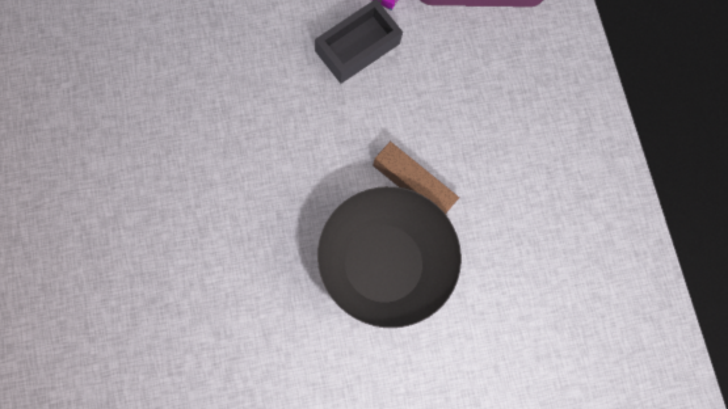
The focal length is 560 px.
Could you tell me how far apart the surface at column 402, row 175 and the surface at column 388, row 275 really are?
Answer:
Around 121 mm
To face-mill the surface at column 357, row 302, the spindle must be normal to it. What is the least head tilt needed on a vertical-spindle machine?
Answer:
Around 49 degrees
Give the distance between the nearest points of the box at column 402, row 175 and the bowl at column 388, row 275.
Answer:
Around 16 mm
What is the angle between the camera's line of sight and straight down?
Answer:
Around 16 degrees
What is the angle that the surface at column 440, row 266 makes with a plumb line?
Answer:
Around 37 degrees
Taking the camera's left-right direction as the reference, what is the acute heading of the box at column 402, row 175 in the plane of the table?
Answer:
Around 40 degrees
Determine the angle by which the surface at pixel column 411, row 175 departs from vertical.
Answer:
Around 89 degrees
